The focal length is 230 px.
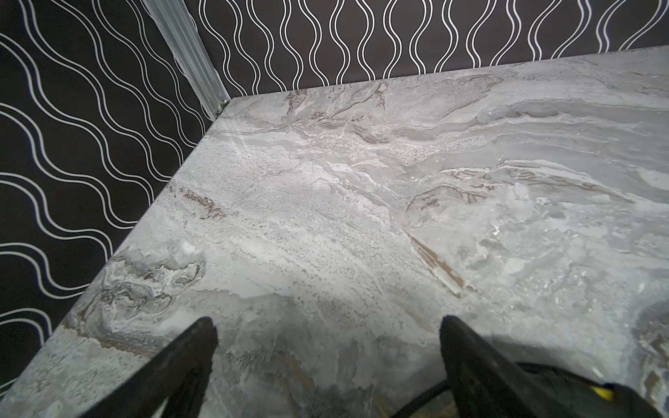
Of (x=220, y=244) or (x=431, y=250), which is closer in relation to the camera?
(x=431, y=250)

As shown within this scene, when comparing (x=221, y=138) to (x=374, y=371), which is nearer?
(x=374, y=371)

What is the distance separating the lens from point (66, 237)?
0.807ft

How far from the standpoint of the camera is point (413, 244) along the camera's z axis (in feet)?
0.587

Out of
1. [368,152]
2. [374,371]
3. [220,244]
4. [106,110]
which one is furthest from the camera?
[106,110]

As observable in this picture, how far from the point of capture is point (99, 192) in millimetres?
276

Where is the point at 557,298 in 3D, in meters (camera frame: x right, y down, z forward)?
(0.137, 0.057, 0.140)

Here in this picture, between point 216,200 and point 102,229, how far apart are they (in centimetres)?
15.5

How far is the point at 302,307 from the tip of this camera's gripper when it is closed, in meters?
0.074

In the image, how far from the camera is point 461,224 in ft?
0.599

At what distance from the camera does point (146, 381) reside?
6.3cm

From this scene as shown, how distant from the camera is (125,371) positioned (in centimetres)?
15.7

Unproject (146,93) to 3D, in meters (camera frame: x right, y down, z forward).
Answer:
(-0.263, -0.138, 0.338)

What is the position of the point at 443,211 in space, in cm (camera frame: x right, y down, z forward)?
(9.5, 1.2, 19.3)

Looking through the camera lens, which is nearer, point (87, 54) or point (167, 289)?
point (167, 289)

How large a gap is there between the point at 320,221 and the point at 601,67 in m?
0.387

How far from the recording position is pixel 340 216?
0.683ft

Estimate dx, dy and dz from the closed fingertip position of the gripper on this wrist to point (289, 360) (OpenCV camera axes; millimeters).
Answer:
(-24, 44, 50)

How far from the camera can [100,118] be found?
0.279m

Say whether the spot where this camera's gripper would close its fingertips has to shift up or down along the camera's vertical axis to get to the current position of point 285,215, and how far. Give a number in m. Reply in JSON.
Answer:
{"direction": "up", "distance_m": 0.034}

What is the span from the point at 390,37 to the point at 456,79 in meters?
0.121

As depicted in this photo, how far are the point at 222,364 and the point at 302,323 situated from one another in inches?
2.16

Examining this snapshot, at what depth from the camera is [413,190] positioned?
0.213 metres

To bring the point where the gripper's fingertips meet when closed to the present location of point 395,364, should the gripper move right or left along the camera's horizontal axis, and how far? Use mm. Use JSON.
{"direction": "right", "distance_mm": 39}

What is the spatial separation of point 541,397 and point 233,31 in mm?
497

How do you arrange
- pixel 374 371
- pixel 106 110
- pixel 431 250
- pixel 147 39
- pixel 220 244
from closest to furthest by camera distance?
pixel 374 371 → pixel 431 250 → pixel 220 244 → pixel 106 110 → pixel 147 39

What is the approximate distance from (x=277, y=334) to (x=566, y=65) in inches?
17.49
